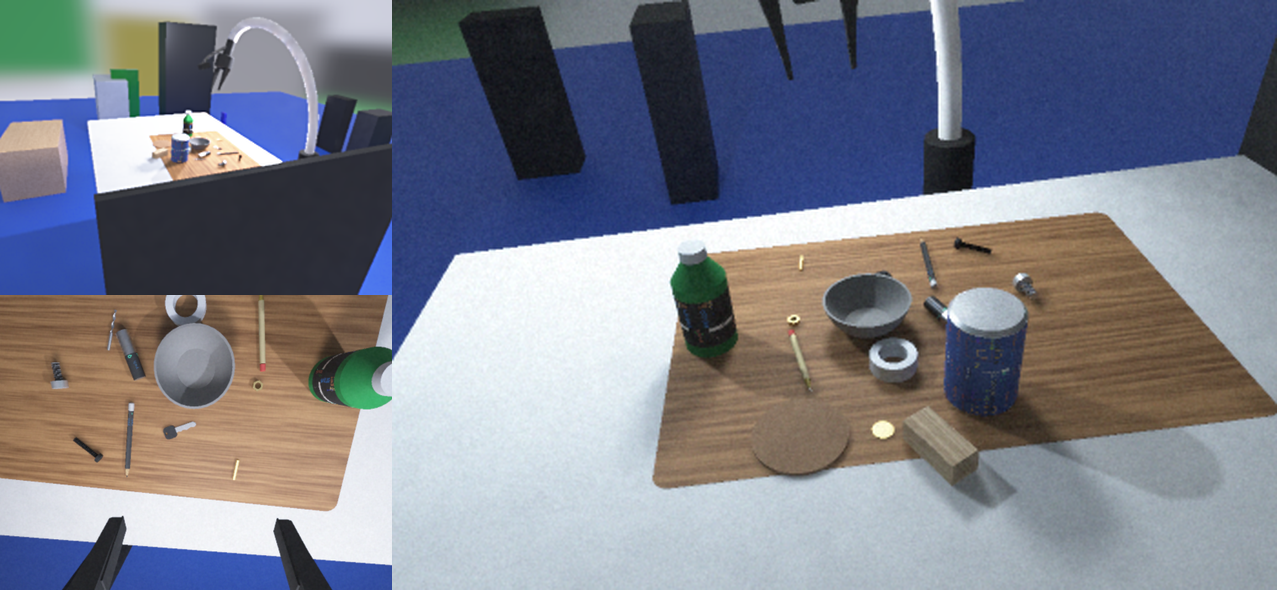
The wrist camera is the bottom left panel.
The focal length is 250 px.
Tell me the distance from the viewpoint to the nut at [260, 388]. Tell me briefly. The camera sees the nut at [260, 388] at a depth of 0.345 metres.
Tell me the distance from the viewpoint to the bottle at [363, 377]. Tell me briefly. The camera sees the bottle at [363, 377] at a depth of 0.238 metres.
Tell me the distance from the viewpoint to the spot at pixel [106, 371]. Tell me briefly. The camera sees the spot at pixel [106, 371] at a depth of 0.363 metres.
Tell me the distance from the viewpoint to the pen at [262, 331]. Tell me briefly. The camera sees the pen at [262, 331] at a depth of 0.328 metres.
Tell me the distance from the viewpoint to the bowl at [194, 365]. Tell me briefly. The camera sees the bowl at [194, 365] at a depth of 0.348 metres.
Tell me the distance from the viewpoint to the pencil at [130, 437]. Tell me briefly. The camera sees the pencil at [130, 437] at a depth of 0.376 metres.
